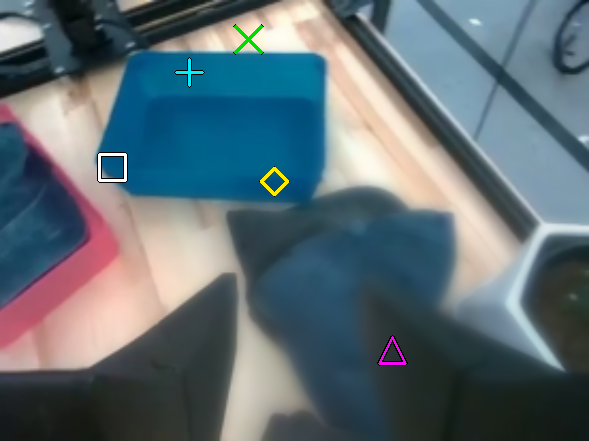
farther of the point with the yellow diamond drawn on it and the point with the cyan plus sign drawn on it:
the point with the cyan plus sign drawn on it
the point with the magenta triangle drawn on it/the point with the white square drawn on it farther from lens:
the point with the white square drawn on it
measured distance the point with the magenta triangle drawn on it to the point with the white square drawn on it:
0.418 m
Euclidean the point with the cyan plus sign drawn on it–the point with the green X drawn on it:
0.135 m
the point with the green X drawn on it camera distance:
0.611 m
